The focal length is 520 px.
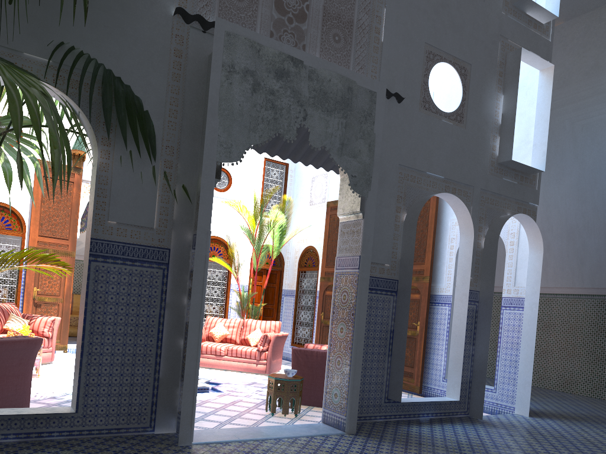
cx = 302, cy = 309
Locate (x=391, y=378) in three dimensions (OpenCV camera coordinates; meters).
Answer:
(0.69, 0.54, 4.04)

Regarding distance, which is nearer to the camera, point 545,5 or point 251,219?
point 545,5

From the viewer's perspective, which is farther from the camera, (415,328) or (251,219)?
(251,219)

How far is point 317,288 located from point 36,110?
5965 mm

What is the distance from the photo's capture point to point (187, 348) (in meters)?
2.87

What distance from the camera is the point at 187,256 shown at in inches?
124

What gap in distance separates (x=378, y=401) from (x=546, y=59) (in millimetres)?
3630

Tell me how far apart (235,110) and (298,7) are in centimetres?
109

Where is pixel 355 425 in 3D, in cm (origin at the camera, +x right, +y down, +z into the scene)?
(36, 80, 353)

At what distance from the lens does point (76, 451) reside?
2.61 m

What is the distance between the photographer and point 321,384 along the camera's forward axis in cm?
469

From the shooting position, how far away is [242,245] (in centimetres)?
840

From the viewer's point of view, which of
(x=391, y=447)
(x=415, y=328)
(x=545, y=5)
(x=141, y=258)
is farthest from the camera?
(x=415, y=328)

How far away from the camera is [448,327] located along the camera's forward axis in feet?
18.9

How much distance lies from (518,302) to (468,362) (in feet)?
3.23

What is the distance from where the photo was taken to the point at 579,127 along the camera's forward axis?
23.2 feet

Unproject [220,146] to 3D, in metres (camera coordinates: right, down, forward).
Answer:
(-0.47, -0.92, 2.92)

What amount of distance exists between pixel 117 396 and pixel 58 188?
4.92 m

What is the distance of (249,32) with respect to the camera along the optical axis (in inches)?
117

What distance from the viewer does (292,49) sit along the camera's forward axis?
313 cm

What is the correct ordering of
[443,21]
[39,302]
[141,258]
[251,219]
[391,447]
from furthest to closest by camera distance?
[251,219] > [39,302] > [443,21] > [391,447] > [141,258]

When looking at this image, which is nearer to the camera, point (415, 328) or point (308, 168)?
point (415, 328)

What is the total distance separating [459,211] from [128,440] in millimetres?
3086
